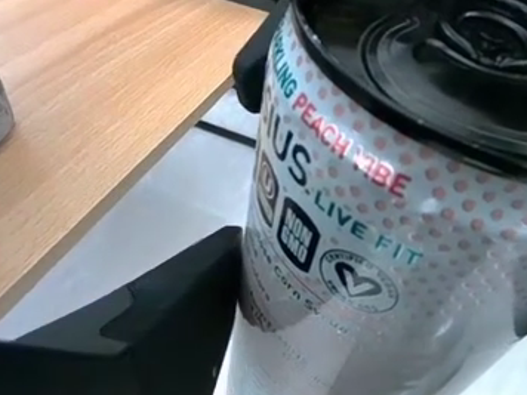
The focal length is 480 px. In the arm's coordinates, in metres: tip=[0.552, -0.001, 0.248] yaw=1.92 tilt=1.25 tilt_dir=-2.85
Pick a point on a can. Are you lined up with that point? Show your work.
Can: pixel (441, 187)
Where the gripper would land if it went straight down: (369, 244)
Gap right in the picture ≈ -0.004 m
Gap up in the picture ≈ -0.032 m, ignoring height (the point only appears above the landing spot because of the viewpoint)
Picture right, in the arm's axes = (cos(yaw), sin(yaw)) = (cos(1.92), sin(1.92)) = (-0.342, 0.940)
Picture up, in the arm's axes = (-sin(yaw), cos(yaw)) = (-0.940, -0.342)
Move = gap right * picture right + gap up * picture up = -0.004 * (-0.342, 0.940) + (-0.032) * (-0.940, -0.342) = (0.031, 0.007) m
Target = tip + move = (0.552, -0.001) + (0.031, 0.007) = (0.583, 0.006) m
Distance to move = sqrt(0.031^2 + 0.007^2) = 0.032 m
Lined up (within 0.02 m)? 0.032 >= 0.02, so no
